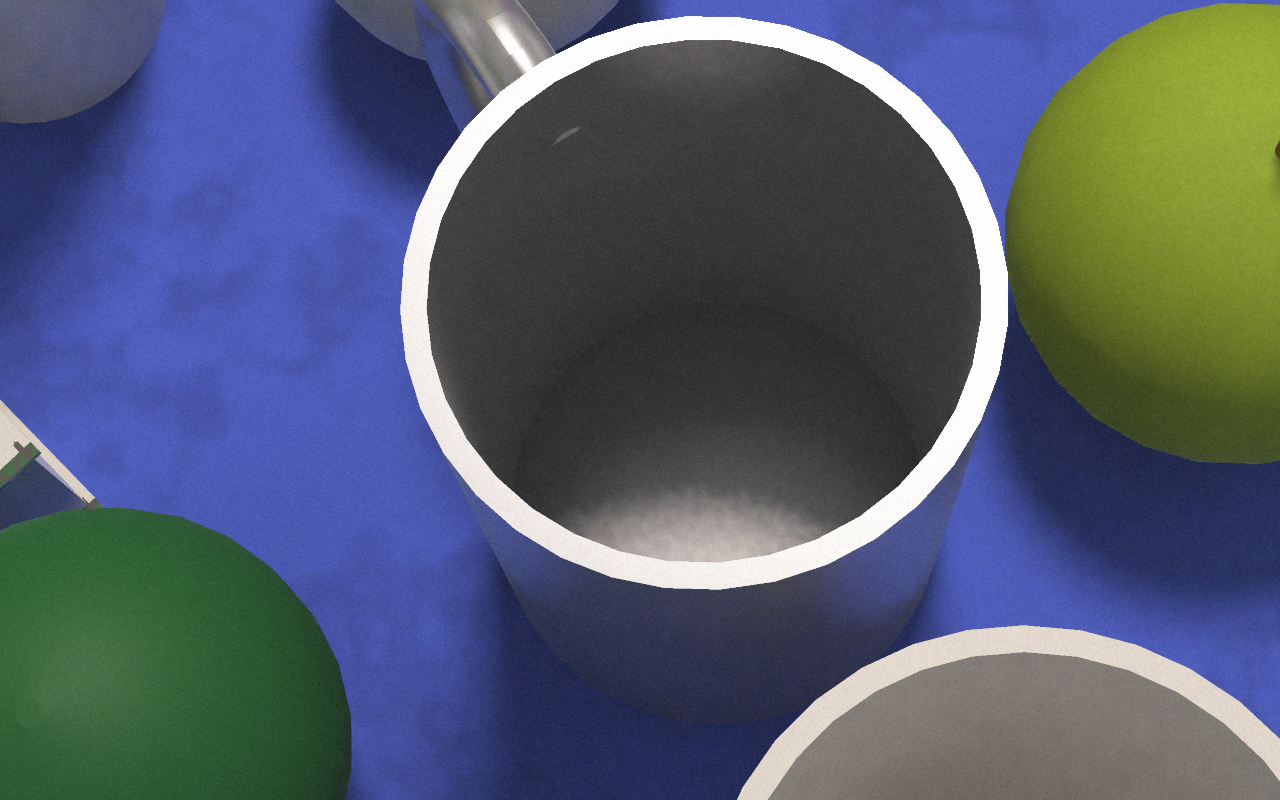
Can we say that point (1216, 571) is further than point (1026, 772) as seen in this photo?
Yes

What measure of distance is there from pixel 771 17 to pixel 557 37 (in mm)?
45

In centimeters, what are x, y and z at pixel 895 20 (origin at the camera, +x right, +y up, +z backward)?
(4.2, 6.2, -36.7)

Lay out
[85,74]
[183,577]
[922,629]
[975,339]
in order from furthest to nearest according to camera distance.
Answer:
[85,74] > [922,629] > [183,577] > [975,339]

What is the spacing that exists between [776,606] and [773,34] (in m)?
0.067

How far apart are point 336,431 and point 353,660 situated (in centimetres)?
3.7

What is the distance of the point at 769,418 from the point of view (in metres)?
0.344

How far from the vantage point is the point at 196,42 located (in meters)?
0.372

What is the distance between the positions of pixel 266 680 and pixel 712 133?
91 millimetres

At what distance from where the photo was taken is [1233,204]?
0.291 metres

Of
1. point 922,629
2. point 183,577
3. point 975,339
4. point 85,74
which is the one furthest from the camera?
point 85,74

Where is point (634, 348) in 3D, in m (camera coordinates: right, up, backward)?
(-0.001, 0.008, -0.348)

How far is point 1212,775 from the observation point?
25.5cm

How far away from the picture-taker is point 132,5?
1.180 feet

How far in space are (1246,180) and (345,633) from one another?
14.9cm

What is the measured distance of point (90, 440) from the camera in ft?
1.157

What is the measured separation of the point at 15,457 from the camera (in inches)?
12.50

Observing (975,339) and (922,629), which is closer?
(975,339)

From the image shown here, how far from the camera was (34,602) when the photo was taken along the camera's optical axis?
11.03 inches

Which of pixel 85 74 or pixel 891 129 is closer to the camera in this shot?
pixel 891 129

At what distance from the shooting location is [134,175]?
366mm

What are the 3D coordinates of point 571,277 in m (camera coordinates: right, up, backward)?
(-0.010, 0.017, -0.318)

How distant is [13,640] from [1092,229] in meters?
0.150
